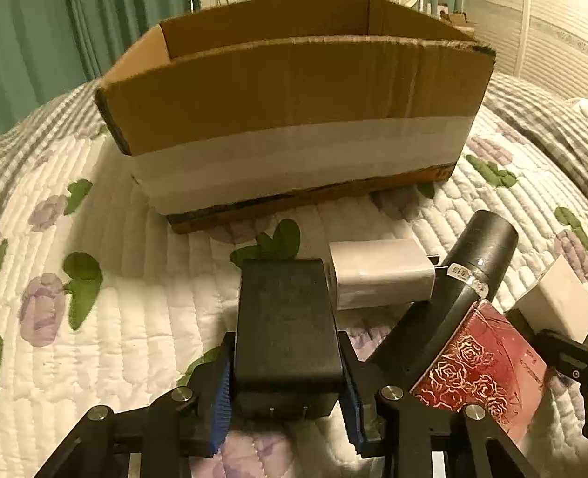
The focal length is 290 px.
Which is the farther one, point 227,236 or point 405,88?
point 227,236

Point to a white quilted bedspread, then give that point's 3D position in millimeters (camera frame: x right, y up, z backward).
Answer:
[133,321], at (-85, -42, -131)

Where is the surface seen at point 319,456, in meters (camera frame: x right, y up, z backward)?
(0.011, -0.087, -0.091)

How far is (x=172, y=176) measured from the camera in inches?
5.43

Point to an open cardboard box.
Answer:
(296, 88)

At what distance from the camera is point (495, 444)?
4.8 centimetres

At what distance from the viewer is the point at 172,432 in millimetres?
56

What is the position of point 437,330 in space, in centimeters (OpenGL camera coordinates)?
(7.3, -4.4, -12.7)

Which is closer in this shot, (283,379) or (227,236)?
(283,379)

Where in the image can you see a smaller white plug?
[382,272]

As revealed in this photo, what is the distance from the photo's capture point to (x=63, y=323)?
116 mm

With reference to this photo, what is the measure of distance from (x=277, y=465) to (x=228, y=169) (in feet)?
0.458

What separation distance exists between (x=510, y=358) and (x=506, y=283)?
0.205ft

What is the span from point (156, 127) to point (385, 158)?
0.411ft

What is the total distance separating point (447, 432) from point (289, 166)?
0.138 meters

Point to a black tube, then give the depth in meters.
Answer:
(468,293), 0.134 meters

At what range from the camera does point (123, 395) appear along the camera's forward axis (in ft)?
0.334

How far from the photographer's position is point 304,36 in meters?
0.243

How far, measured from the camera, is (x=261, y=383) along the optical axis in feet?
0.274

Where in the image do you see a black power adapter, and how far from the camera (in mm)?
(287,321), 102 mm

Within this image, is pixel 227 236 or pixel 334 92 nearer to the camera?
pixel 334 92

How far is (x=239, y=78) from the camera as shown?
0.105 m
